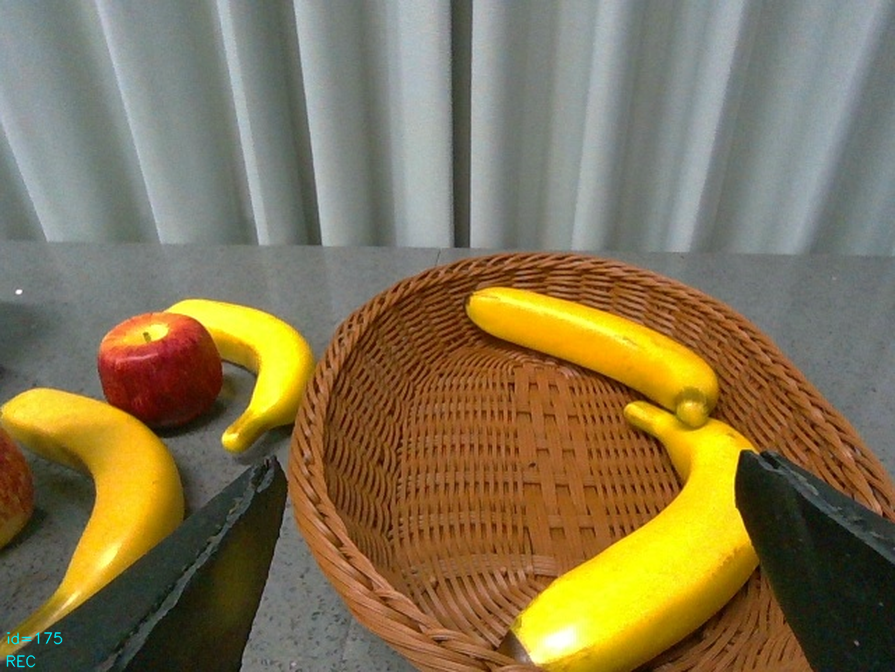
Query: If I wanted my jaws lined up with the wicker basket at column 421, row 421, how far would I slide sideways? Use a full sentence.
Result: The sideways correction needed to align the end effector with the wicker basket at column 421, row 421 is 2.5 cm to the left.
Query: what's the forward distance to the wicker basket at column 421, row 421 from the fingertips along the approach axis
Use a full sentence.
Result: The fingertips would draw level with the wicker basket at column 421, row 421 after a forward move of 20.1 cm.
